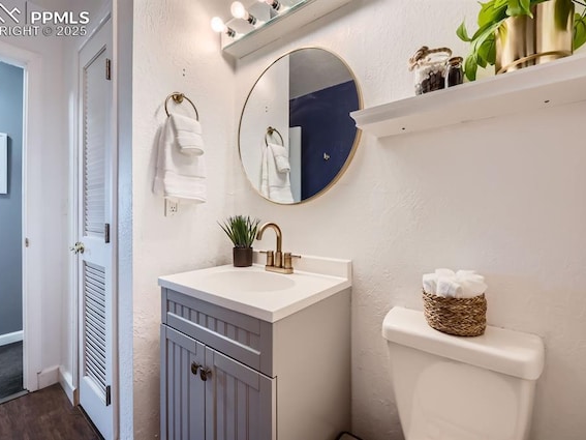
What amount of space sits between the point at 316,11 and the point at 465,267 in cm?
117

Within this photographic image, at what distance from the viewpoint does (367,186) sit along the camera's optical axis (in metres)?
1.08

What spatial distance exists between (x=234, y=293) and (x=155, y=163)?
72cm

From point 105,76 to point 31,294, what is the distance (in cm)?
142

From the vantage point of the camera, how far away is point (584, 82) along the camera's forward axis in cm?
63

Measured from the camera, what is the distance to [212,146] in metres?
1.45

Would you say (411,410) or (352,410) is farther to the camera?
(352,410)

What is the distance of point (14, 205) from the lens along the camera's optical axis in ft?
7.50

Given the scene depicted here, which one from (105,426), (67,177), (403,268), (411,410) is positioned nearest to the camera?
(411,410)

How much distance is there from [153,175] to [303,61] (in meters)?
0.85

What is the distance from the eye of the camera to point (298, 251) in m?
1.28

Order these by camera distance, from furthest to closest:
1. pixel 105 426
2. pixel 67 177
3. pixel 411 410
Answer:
pixel 67 177
pixel 105 426
pixel 411 410

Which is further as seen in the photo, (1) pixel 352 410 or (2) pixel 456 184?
(1) pixel 352 410

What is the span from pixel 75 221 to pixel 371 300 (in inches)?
68.7

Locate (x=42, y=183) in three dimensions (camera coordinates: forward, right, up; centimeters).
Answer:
(176, -160, 23)

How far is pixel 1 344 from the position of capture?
223 centimetres

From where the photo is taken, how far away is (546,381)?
781mm

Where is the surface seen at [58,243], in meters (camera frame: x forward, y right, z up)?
(1.83, -1.56, -0.16)

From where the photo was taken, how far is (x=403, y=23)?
3.30 feet

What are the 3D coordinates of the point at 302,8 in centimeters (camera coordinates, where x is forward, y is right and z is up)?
(116, 4, 88)

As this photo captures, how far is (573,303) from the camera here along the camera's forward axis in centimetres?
75

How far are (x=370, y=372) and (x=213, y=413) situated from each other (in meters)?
0.58
